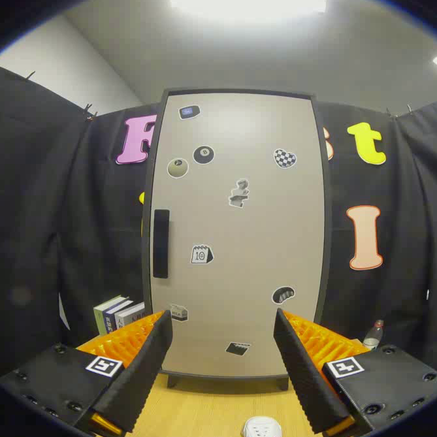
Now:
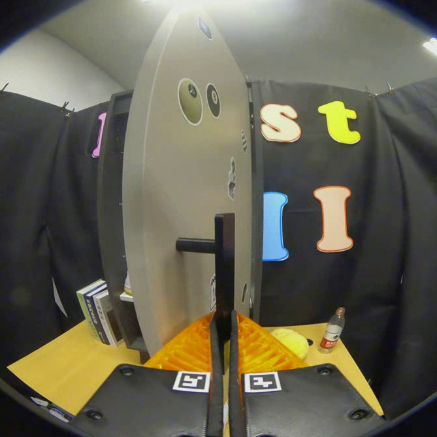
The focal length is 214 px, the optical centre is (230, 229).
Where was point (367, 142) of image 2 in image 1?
[392, 163]
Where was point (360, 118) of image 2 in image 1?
[384, 139]
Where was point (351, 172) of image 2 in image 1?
[379, 192]
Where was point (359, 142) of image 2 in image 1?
[385, 163]
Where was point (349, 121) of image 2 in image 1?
[375, 142]
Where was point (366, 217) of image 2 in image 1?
[393, 234]
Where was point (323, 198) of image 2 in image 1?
[355, 218]
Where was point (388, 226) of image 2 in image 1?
[412, 243]
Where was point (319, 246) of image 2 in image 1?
[352, 264]
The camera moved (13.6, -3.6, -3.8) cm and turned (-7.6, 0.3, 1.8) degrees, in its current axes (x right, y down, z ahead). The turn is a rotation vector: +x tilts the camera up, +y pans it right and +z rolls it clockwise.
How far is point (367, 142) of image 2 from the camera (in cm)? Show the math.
In image 1: (392, 163)
Lens distortion: too large to triangulate
Depth by eye ~ 74.1 cm
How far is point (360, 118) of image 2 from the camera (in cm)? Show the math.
In image 1: (384, 139)
Lens distortion: too large to triangulate
Depth by eye ~ 73.3 cm
